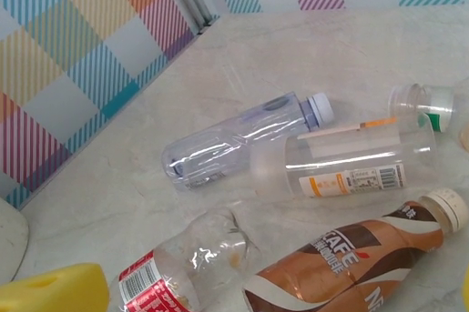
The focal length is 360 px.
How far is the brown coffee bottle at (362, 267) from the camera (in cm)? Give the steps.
Actual size ≈ 5.3 cm
Opposite edges: (339, 227), (382, 302)
Size in the image = √((382 - 339)² + (302 - 227)²) = 86 px
Depth = focal length · actual size / size in the image = 360 · 5.3 / 86 = 22.2 cm
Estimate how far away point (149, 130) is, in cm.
51.3
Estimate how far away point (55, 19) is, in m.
0.563
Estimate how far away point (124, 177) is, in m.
0.456
